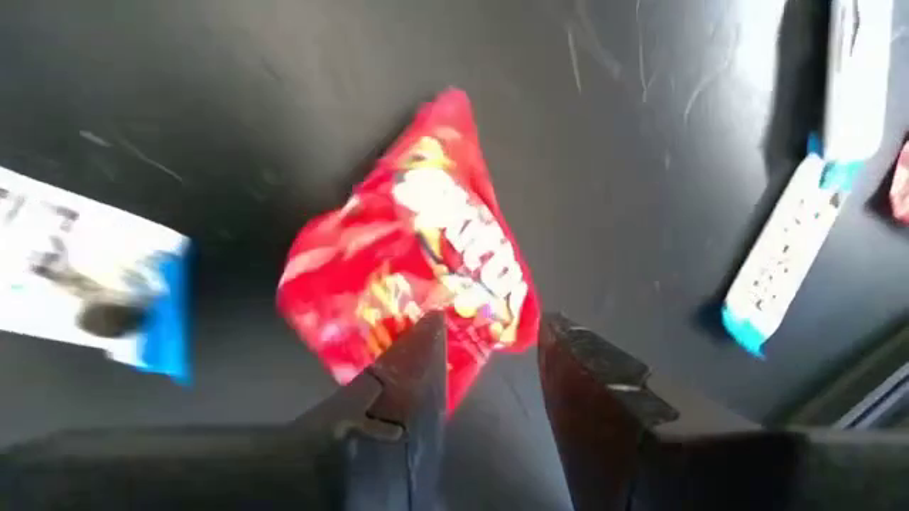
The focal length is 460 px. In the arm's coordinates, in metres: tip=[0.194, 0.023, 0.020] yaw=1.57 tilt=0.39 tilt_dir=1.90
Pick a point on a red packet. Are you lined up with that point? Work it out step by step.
Red packet: pixel (414, 270)
Where the gripper would land: (483, 321)
Error right in the image ≈ -0.016 m
Error up in the image ≈ 0.013 m
Image right, in the arm's axes = (cos(yaw), sin(yaw)) = (cos(1.57), sin(1.57)) = (0.001, 1.000)
Image up, in the arm's axes = (-sin(yaw), cos(yaw)) = (-1.000, 0.001)
Move = error right × image right + error up × image up = -0.016 × (0.001, 1.000) + 0.013 × (-1.000, 0.001) = (-0.013, -0.016) m
New position = tip + move = (0.194, 0.023) + (-0.013, -0.016) = (0.181, 0.007) m
Distance to move = √((-0.013)² + (-0.016)²) = 0.021 m
Lined up (within 0.02 m)? 0.021 ≥ 0.02, so no
